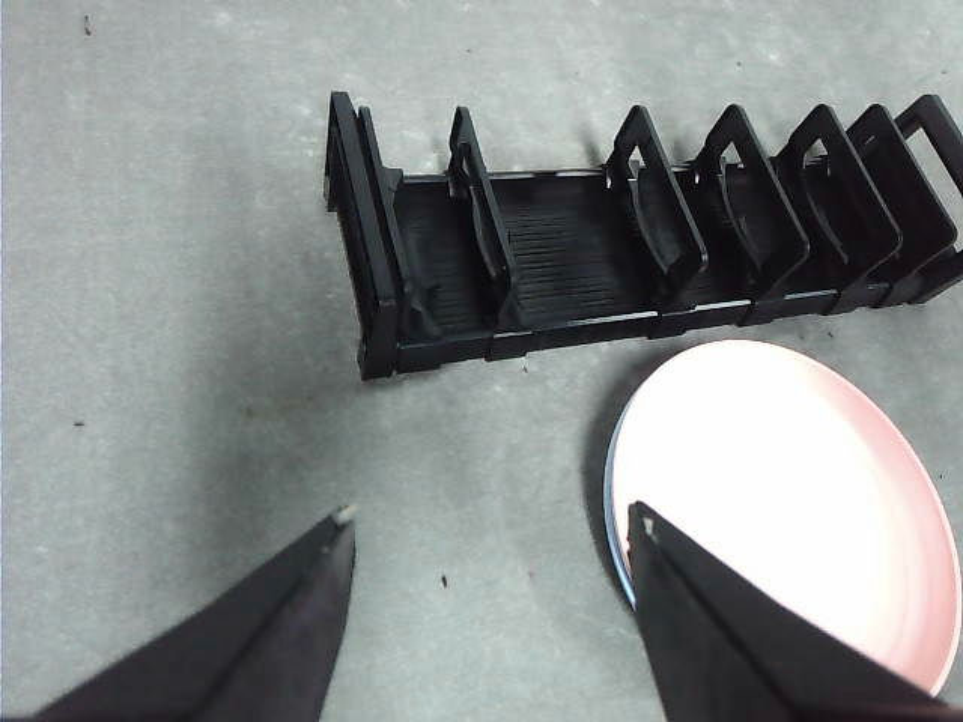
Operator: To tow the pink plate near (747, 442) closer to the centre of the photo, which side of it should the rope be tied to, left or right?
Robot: Left
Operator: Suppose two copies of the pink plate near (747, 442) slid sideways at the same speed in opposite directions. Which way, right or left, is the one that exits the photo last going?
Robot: Left
